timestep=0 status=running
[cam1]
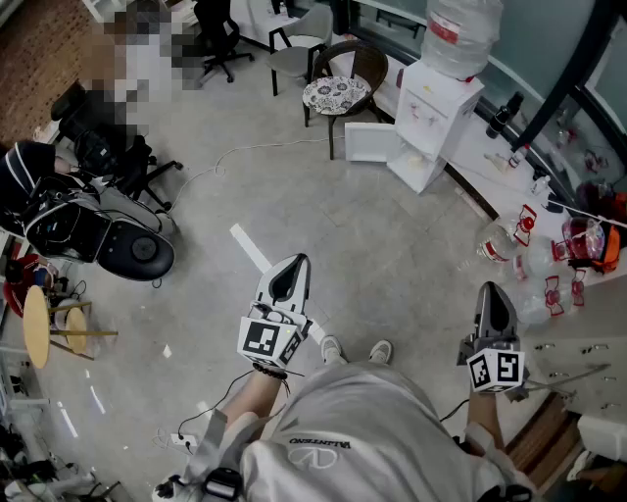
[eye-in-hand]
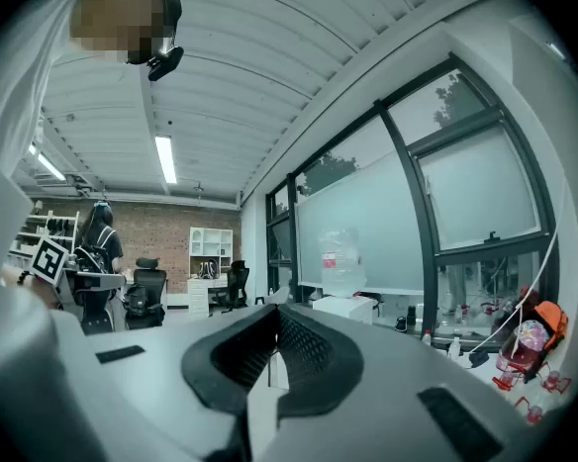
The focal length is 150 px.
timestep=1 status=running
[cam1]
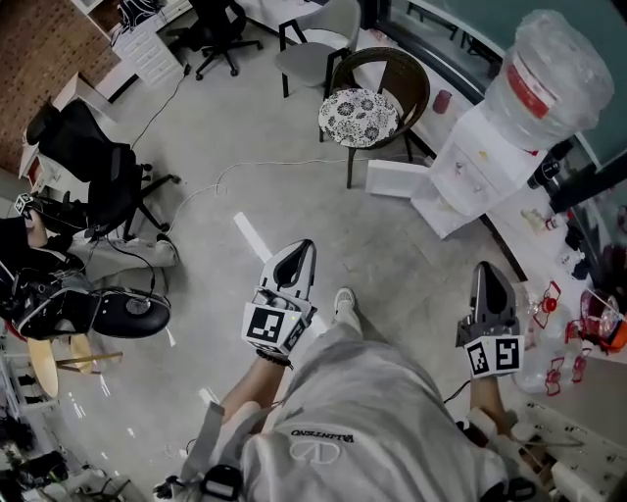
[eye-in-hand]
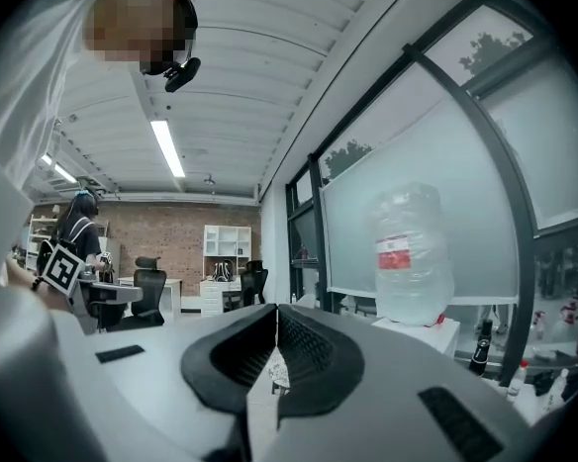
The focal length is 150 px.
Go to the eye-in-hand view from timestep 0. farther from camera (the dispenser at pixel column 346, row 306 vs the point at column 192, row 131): point at column 192, row 131
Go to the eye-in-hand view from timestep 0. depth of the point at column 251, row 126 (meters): 1.7
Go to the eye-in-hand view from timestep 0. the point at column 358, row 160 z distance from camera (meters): 1.4
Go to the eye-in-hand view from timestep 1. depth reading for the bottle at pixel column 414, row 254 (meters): 0.4
